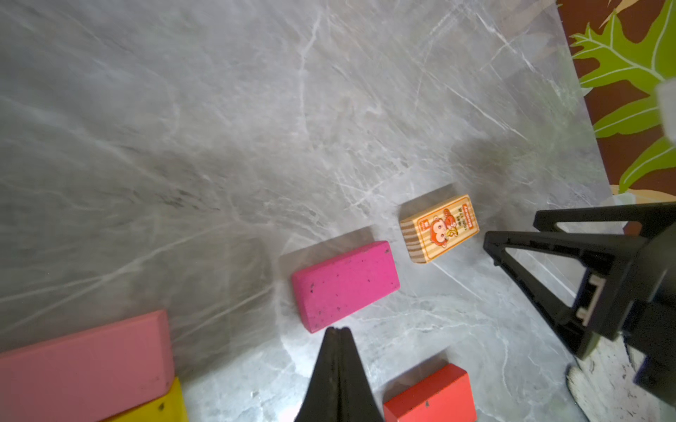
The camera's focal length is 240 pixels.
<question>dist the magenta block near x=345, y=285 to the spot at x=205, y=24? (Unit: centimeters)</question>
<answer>15.7</answer>
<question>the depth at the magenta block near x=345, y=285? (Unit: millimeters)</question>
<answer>130</answer>
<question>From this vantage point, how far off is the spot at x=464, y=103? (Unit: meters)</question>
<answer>0.220</answer>
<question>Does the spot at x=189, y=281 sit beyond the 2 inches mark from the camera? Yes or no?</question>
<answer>yes</answer>
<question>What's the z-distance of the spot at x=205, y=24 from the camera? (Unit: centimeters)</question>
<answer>13.3</answer>
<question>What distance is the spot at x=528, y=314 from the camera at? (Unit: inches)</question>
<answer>8.5</answer>
